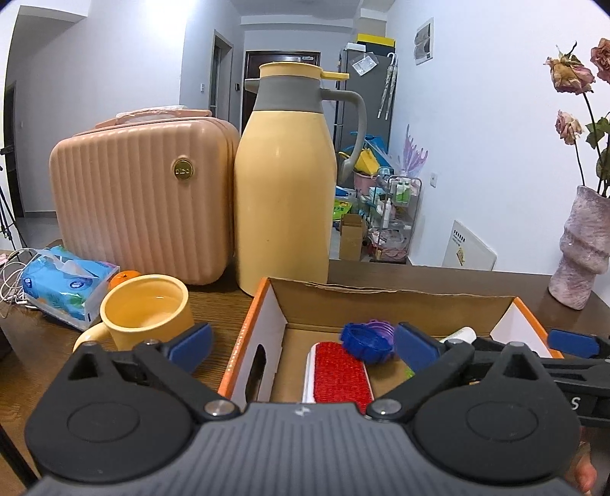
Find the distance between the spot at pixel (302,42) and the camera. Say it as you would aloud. three hundred forty-six centimetres
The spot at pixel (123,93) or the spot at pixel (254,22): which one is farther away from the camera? the spot at pixel (254,22)
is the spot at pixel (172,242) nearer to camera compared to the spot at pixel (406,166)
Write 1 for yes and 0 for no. 1
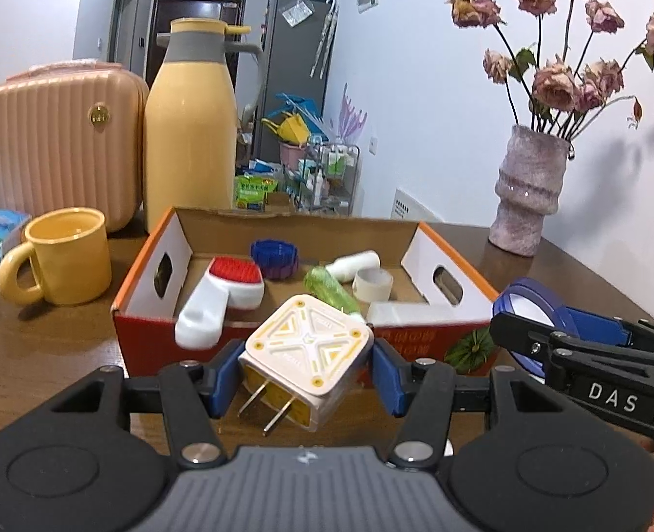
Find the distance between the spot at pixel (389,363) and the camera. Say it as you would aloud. twelve centimetres
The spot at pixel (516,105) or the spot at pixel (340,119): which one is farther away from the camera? the spot at pixel (340,119)
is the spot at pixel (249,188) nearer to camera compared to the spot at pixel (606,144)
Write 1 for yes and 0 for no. 0
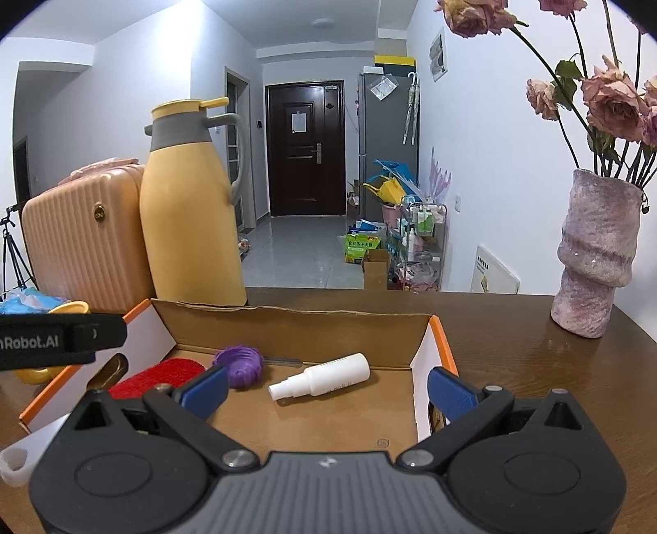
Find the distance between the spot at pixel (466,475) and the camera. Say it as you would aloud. five centimetres
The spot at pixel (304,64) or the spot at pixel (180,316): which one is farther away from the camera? the spot at pixel (304,64)
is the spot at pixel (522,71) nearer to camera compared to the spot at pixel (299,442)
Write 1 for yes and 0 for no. 0
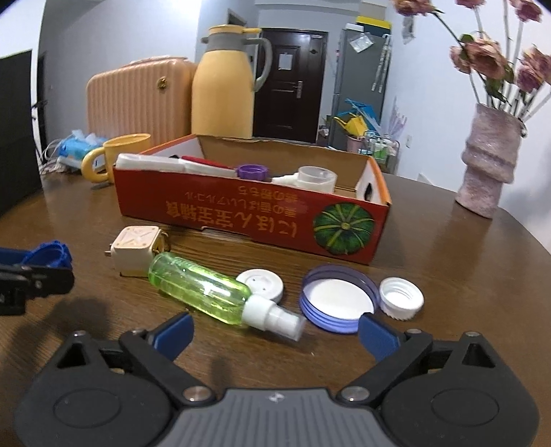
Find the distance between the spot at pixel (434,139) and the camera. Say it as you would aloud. one hundred twenty-three centimetres
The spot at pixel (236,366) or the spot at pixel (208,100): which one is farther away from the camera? the spot at pixel (208,100)
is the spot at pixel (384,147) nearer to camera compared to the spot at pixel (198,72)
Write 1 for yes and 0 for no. 0
